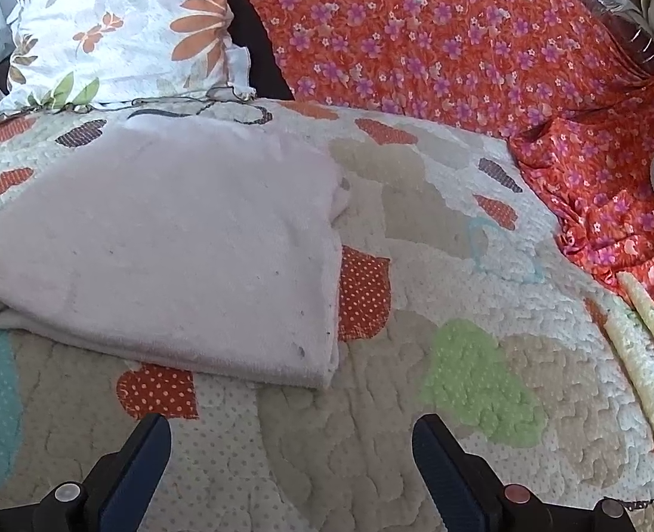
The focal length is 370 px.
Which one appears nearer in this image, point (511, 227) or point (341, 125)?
point (511, 227)

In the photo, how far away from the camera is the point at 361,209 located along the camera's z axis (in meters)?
0.315

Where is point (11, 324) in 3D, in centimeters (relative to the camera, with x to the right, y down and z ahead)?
(-17.1, 2.5, 14.3)

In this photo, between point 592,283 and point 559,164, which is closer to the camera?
point 592,283

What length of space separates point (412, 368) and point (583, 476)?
0.134m

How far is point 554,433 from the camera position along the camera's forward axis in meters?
0.175

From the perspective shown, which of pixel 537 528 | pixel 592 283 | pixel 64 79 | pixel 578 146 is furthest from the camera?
pixel 578 146

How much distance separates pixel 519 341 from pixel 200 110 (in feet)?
1.458

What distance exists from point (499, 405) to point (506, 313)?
3.55 inches

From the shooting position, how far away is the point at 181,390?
152mm

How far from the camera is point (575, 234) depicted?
0.376 m

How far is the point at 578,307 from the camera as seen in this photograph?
28.6cm

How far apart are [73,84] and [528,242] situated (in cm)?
63.2

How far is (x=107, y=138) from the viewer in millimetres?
254

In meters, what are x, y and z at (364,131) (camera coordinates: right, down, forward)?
(0.052, -0.177, 0.457)

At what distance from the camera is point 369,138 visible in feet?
1.444

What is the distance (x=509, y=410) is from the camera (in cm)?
18.3

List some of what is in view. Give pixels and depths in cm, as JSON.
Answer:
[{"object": "folded pale cloth", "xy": [173, 252], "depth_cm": 17.5}, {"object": "bed quilt", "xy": [358, 504], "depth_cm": 12.9}]
